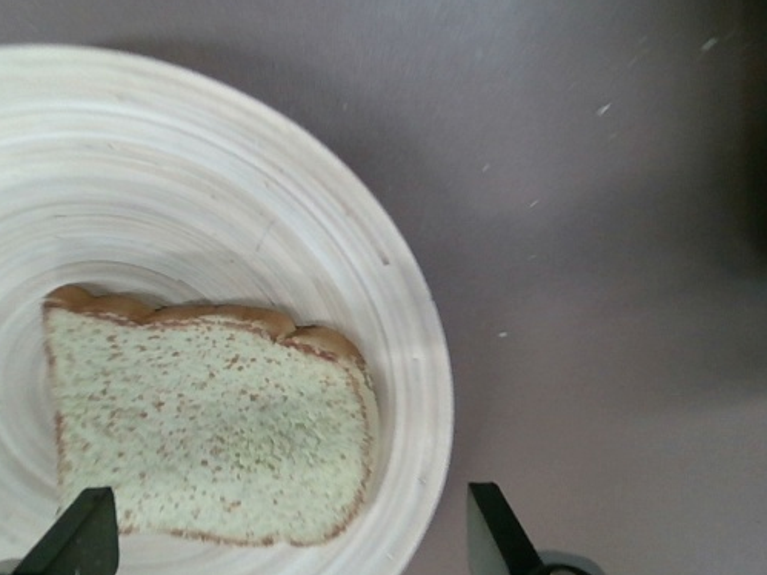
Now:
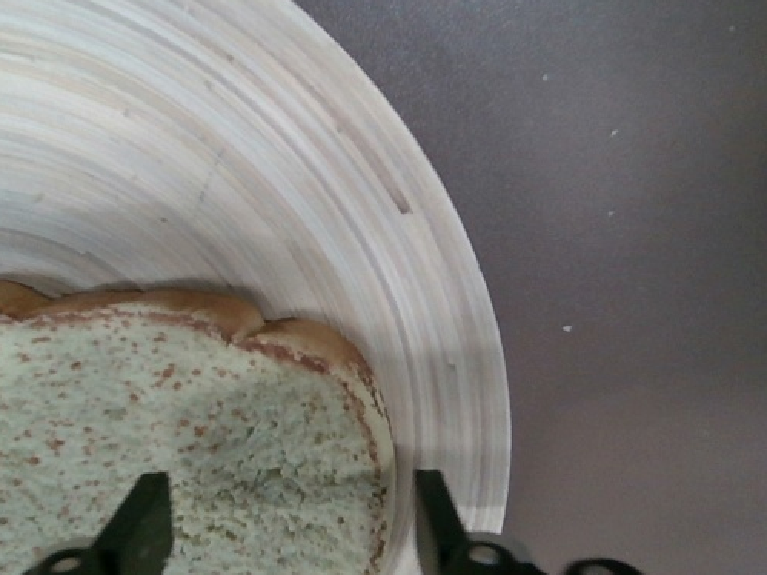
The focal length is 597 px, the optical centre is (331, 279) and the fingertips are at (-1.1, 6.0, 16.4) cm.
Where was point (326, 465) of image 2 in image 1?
[334, 421]
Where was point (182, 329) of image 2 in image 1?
[245, 333]
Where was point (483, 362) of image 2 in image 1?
[435, 357]
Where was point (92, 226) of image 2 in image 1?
[185, 263]
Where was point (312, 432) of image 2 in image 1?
[325, 399]
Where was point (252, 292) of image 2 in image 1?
[288, 308]
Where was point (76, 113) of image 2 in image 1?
[180, 195]
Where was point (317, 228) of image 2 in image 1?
[331, 270]
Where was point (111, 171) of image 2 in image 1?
[200, 230]
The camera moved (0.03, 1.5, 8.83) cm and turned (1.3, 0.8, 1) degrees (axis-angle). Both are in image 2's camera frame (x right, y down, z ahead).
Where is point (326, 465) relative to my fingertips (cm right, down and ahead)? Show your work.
Match in image 1: (334, 421)
Lens distortion: small
Without the rotation = (334, 421) rotated by (-1.3, -0.8, -1) degrees = (328, 435)
Disparity in y = 435 - 465 = -30 px
Pixels from centre = 435 - 279 = 156 px
Depth = (focal length * move down - pixels from centre * move ahead) / disparity = (597 * 1.5 - 156 * 8.83) / (-30) = (895.5 - 1377.48) / (-30) = -481.98 / (-30) = 16.1 cm
Right of the camera = (x - centre x) * depth / focal length = (326 - 331) * 16.1 / 597 = -0.1 cm
Down from the camera = (y - centre y) * depth / focal length = (465 - 279) * 16.1 / 597 = 5.0 cm
Offset = (right, down, depth) - fingertips = (-0.1, 5.0, 16.1) - (-1.1, 6.0, 16.4) = (1.0, -1.0, -0.3) cm
Between the fingers? yes
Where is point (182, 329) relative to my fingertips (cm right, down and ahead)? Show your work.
Match in image 1: (245, 333)
Lens distortion: small
Without the rotation = (245, 333) rotated by (-1.3, -0.8, -1) degrees = (237, 348)
Disparity in x = 237 - 182 = 55 px
Pixels from centre = 237 - 331 = -94 px
Depth = (focal length * move right - pixels from centre * move ahead) / disparity = (597 * 0.03 - (-94) * 8.83) / 55 = (17.91 - (-830.02)) / 55 = 847.93 / 55 = 15.4 cm
Right of the camera = (x - centre x) * depth / focal length = (182 - 331) * 15.4 / 597 = -3.8 cm
Down from the camera = (y - centre y) * depth / focal length = (329 - 279) * 15.4 / 597 = 1.3 cm
Offset = (right, down, depth) - fingertips = (-3.8, 1.3, 15.4) - (-1.1, 6.0, 16.4) = (-2.7, -4.7, -1.0) cm
Between the fingers? no
